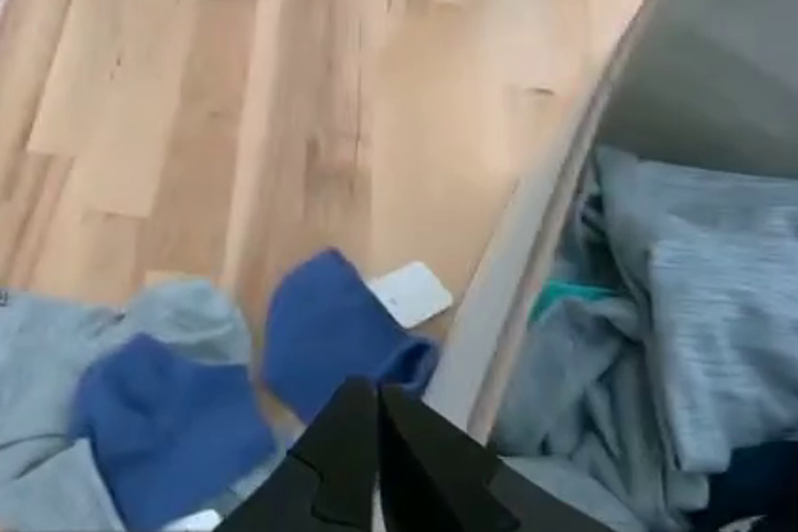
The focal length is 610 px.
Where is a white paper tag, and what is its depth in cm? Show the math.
Pixel: (411, 290)
Opposite edges: (393, 271), (432, 317)
Span in the image = √((432 - 393)² + (317 - 271)²) = 60 px
Actual span ≈ 3.7 cm
Depth = focal length × actual span / span in the image = 610 × 3.7 / 60 = 37.6 cm
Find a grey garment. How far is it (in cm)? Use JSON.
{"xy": [750, 335], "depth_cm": 21.1}
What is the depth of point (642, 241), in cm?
22.8
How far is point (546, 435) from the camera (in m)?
0.23
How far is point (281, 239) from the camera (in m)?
0.38
